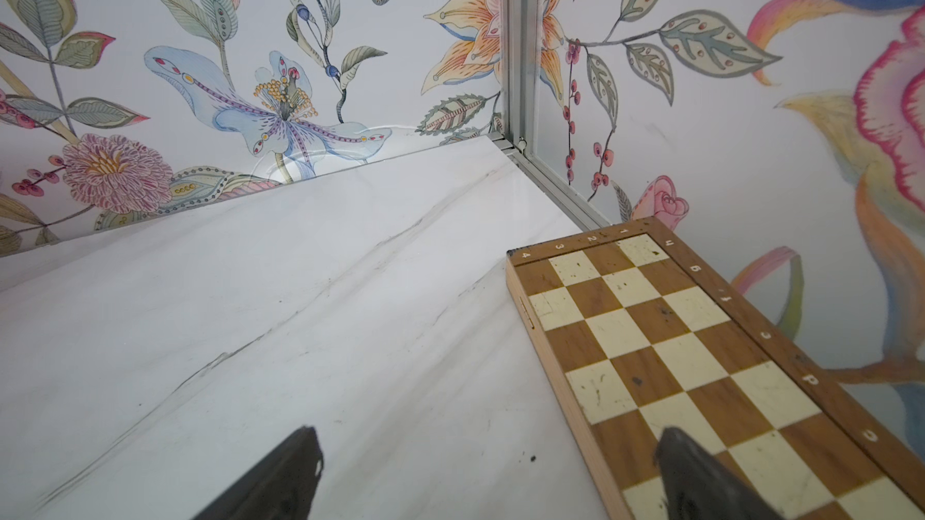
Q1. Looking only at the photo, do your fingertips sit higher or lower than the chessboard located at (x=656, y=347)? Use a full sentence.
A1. The fingertips are lower in the photo.

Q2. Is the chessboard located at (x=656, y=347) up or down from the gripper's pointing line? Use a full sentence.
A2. In the gripper's frame, pointing straight at the chessboard located at (x=656, y=347) requires the gripper to move down.

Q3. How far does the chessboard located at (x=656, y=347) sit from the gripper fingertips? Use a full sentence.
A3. The gap between the jaw tips and the chessboard is about 130 mm.

